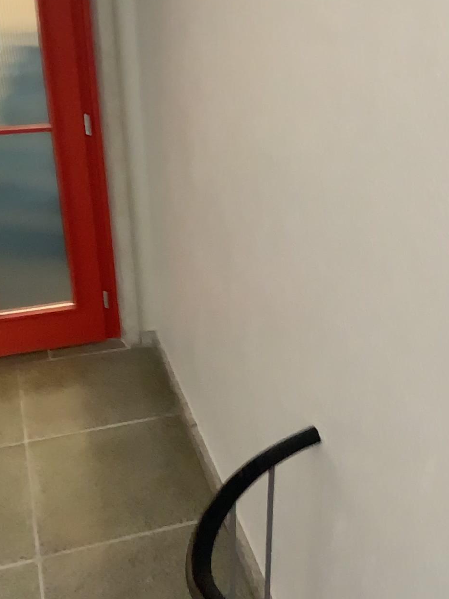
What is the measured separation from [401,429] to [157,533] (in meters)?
1.63

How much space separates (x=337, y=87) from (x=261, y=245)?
2.05ft

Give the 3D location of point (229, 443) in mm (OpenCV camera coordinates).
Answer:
(16, 491, 2596)

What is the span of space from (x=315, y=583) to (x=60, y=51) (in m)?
2.37

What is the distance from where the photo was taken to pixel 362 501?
1.56m

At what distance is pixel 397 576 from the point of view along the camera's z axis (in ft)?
4.71

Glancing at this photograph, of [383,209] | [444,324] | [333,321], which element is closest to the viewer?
[444,324]

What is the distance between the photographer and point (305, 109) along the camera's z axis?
1.59m

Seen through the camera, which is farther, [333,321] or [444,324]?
[333,321]

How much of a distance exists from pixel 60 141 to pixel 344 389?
226 cm

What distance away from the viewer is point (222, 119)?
2.21 metres

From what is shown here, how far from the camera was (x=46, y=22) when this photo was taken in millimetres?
3198

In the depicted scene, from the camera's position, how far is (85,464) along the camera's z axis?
3.09 metres

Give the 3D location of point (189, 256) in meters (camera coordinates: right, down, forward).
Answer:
(-0.13, -0.16, 2.87)

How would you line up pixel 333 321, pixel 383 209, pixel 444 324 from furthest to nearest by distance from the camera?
pixel 333 321 > pixel 383 209 > pixel 444 324

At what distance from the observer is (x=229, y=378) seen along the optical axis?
2.49 metres

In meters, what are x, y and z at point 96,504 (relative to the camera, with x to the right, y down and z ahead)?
(-0.48, 0.77, 2.88)

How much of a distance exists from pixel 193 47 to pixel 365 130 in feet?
4.07

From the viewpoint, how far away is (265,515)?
2049mm

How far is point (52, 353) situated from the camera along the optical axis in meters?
3.83

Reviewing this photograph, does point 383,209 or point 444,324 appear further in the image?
point 383,209

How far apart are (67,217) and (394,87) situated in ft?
8.46
